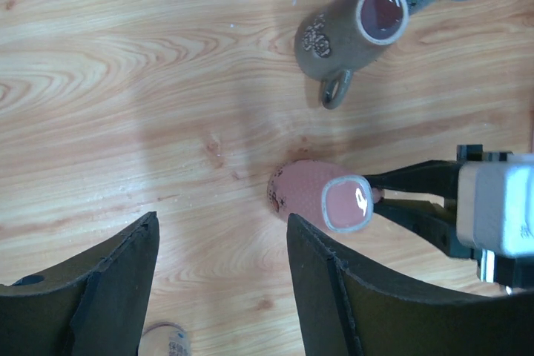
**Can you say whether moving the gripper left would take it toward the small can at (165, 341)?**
Yes

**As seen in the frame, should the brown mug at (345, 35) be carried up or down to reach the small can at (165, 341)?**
down

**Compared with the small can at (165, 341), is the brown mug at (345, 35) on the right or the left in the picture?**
right

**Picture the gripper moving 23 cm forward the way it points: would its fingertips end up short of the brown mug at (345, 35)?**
No

